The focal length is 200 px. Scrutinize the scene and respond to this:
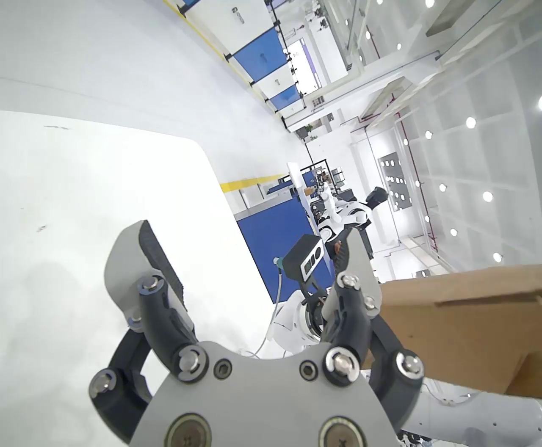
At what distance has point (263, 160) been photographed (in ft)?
12.094

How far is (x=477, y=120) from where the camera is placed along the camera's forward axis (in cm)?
540.1

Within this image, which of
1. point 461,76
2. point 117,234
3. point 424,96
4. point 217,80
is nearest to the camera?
point 117,234

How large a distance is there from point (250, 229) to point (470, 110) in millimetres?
8387

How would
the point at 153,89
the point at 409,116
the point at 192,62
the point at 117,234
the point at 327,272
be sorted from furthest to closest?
1. the point at 409,116
2. the point at 192,62
3. the point at 153,89
4. the point at 327,272
5. the point at 117,234

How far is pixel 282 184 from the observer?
3247 millimetres

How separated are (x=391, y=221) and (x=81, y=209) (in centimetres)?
925.1

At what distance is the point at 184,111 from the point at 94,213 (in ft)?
6.503

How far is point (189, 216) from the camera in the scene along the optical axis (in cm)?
44.3

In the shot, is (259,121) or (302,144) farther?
(302,144)

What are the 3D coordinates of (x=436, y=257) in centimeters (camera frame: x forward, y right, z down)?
(786.6, 696.0, 117.3)

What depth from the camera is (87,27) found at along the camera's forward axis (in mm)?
1112

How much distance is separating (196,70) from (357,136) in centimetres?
718.1

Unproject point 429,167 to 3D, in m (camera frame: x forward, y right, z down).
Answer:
(7.618, 6.483, -2.406)

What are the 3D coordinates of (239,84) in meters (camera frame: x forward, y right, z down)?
(3.925, -0.475, -2.866)

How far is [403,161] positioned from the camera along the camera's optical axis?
7.542 m

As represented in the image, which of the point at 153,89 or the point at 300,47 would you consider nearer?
the point at 153,89

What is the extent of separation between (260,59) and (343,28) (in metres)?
3.752

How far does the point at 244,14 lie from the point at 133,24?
227.0 cm

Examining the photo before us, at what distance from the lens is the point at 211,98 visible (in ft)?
8.166

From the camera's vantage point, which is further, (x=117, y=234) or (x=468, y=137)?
(x=468, y=137)

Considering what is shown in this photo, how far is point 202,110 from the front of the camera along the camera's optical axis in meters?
2.191

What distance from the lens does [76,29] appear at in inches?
40.91
